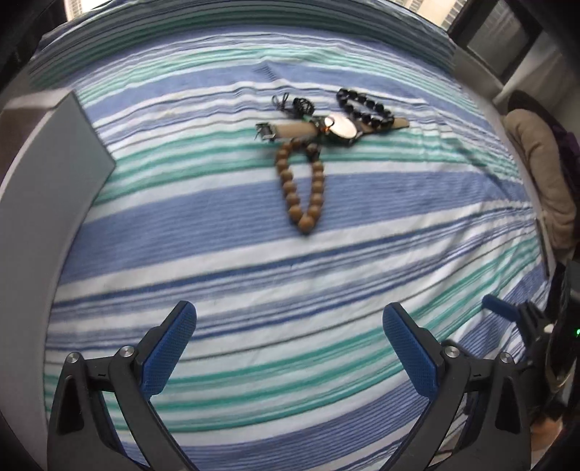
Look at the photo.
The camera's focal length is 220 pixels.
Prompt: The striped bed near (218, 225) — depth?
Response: About 16.4 cm.

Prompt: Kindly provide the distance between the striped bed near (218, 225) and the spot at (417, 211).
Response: About 19.2 cm.

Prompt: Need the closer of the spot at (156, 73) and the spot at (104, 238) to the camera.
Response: The spot at (104, 238).

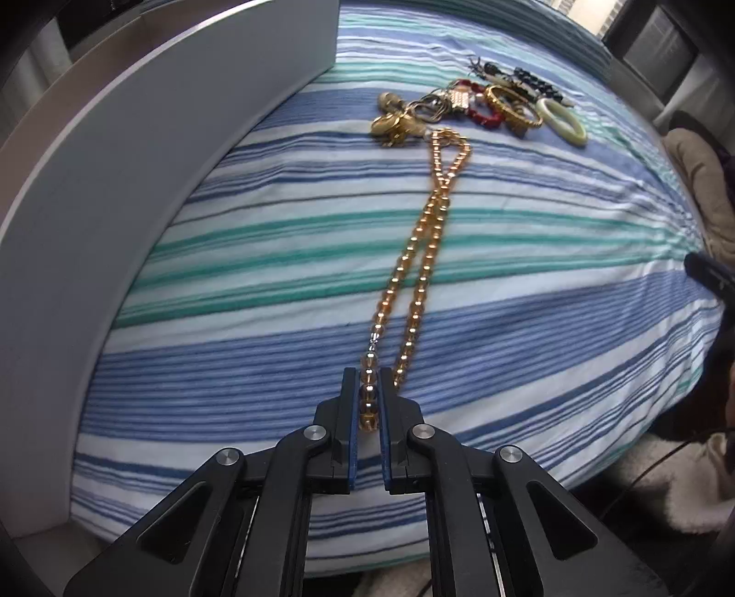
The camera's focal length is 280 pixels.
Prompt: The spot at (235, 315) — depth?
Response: About 13.4 cm.

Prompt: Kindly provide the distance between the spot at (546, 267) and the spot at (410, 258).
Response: About 10.0 cm.

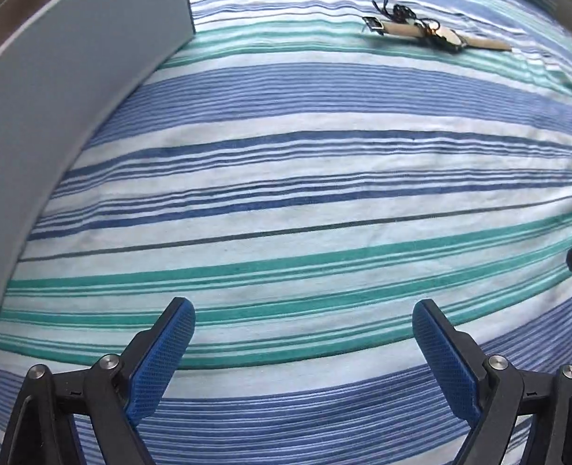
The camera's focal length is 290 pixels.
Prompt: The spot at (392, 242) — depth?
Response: About 14.1 cm.

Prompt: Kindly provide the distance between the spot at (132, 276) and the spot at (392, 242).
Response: About 13.4 cm.

